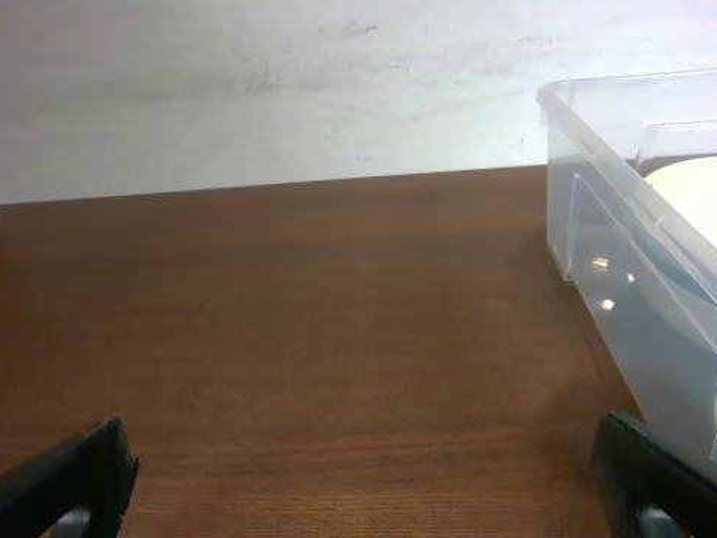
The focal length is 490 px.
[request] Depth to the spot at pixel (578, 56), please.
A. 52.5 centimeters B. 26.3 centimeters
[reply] A
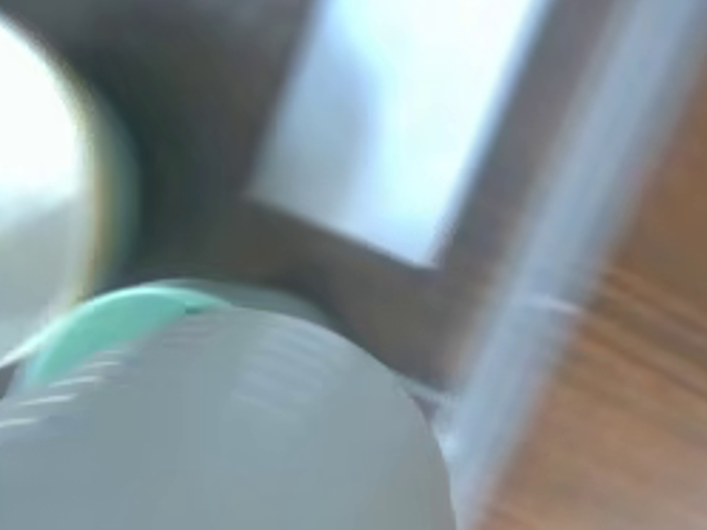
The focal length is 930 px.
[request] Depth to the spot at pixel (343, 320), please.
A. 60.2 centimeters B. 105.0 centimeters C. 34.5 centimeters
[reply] C
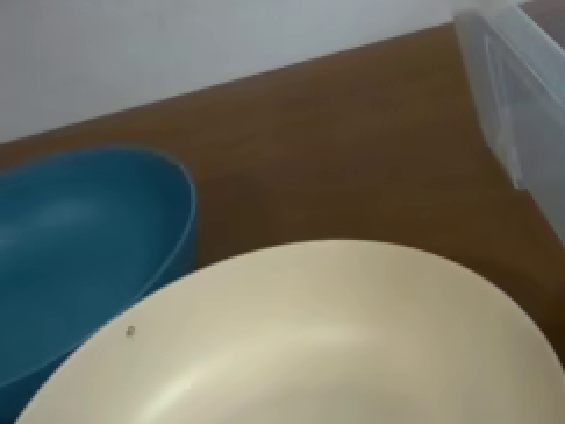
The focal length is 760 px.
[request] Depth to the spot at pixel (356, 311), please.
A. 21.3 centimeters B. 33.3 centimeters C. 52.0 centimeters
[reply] B
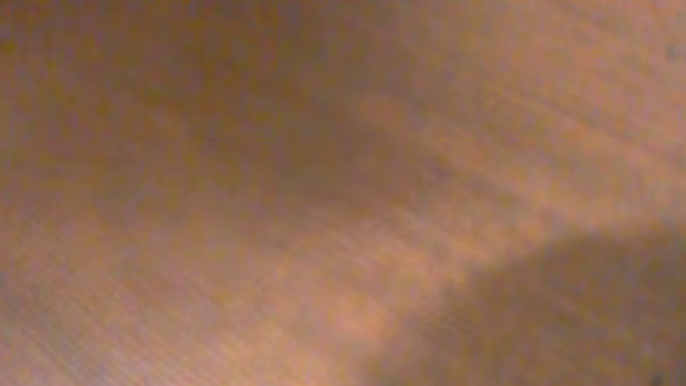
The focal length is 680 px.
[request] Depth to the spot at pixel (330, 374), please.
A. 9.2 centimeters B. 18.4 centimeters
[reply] B
